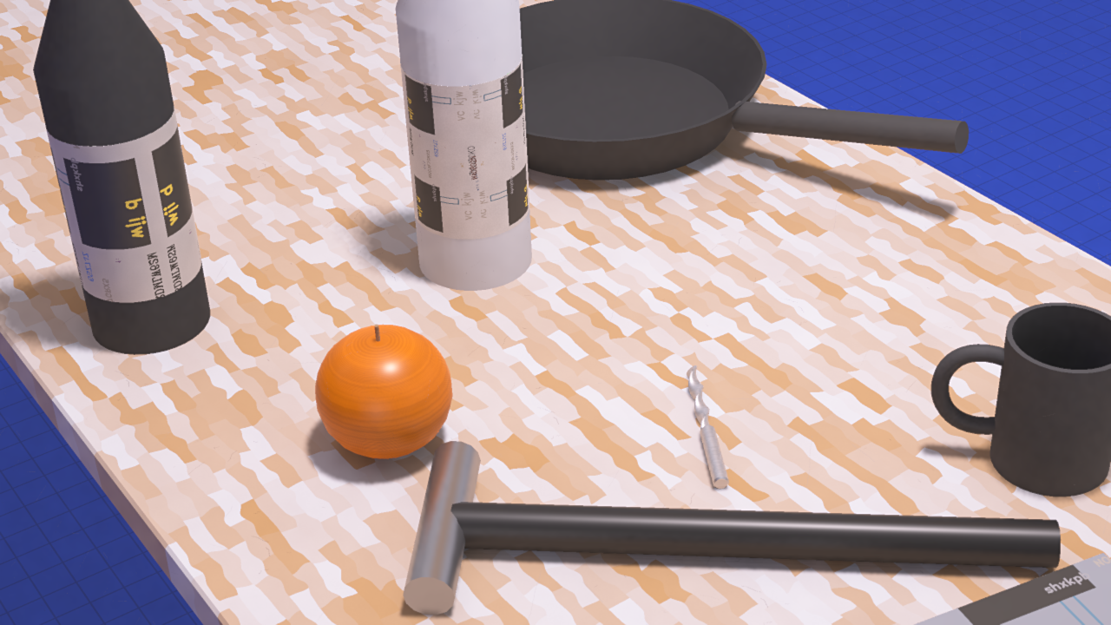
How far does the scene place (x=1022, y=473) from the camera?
0.976 metres

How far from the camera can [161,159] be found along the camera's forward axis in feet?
3.459

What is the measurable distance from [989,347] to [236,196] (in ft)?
1.859

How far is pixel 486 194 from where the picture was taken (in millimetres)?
1122

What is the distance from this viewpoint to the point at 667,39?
141.2cm

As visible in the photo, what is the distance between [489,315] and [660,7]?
39.0cm

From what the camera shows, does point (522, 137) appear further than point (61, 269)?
No

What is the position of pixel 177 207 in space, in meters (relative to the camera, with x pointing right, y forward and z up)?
(-0.230, 1.080, 0.064)

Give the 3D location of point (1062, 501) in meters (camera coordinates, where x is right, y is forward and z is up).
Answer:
(0.278, 0.972, -0.104)

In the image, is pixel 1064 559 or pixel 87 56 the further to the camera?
pixel 87 56

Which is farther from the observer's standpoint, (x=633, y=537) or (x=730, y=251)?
(x=730, y=251)

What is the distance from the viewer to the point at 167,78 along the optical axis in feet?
3.445

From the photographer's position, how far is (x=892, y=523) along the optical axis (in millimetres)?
924

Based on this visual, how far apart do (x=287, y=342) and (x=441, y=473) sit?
198 mm

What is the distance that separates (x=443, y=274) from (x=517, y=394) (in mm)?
129

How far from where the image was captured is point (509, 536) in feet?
3.082

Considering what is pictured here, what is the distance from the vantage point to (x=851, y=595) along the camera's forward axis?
3.011 ft
